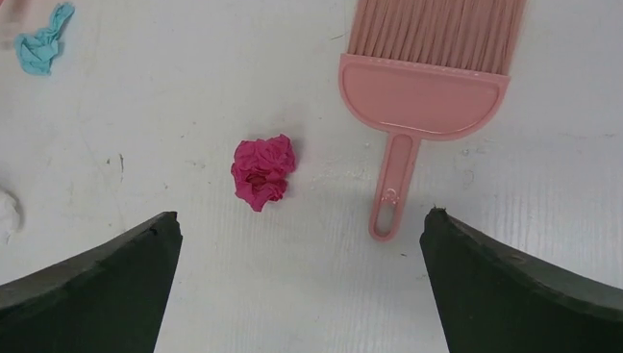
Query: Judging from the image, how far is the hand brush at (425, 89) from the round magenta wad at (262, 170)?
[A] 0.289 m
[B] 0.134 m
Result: [B]
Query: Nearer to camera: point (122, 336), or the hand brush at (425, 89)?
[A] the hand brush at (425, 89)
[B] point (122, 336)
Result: [B]
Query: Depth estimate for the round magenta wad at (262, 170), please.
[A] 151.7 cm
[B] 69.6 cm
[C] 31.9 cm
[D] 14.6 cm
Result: [C]
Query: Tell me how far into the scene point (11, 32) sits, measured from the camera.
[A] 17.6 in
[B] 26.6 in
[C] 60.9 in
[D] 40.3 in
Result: [A]
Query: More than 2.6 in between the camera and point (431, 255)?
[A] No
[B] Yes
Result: [B]
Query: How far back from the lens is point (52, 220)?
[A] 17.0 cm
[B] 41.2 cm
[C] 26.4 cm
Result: [B]
